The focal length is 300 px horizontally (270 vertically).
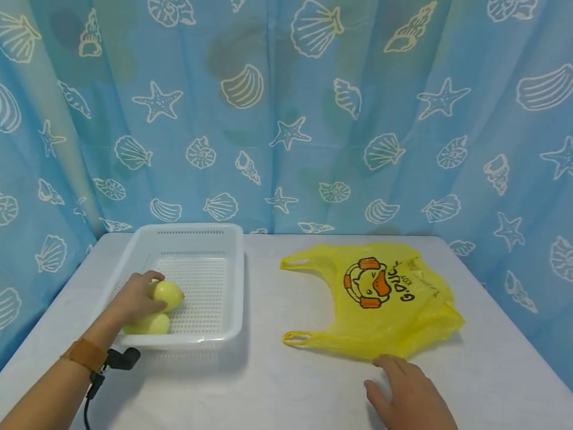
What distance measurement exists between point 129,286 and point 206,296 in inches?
7.60

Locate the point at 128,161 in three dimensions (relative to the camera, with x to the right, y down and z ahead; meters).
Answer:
(-0.389, -0.147, 0.687)

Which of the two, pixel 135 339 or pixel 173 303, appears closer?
pixel 135 339

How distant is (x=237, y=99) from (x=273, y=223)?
0.39m

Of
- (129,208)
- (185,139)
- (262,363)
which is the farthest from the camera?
(129,208)

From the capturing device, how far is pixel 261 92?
2.041ft

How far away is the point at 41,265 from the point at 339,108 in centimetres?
74.8

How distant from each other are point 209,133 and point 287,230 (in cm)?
37.9

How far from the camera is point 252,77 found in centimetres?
60.4

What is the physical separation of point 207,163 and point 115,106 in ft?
0.80

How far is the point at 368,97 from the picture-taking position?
659mm

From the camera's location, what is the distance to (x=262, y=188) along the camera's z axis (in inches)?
30.55

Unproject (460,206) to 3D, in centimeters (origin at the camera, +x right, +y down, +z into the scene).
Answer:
(46.8, -2.5, 87.5)

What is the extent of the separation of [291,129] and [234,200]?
0.832 ft

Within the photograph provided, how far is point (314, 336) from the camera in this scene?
580 millimetres

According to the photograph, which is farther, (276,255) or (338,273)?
(276,255)

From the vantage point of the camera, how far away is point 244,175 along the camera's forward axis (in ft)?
2.46

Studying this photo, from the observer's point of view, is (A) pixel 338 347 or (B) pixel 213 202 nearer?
(A) pixel 338 347

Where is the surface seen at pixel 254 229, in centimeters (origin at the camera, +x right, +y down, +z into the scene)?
(-9.5, 4.7, 86.4)

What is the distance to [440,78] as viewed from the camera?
66.0cm

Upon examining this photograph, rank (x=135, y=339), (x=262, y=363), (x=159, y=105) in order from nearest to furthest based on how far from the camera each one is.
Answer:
(x=135, y=339) < (x=262, y=363) < (x=159, y=105)

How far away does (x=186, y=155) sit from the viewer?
0.70m

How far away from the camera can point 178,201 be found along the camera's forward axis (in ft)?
2.57
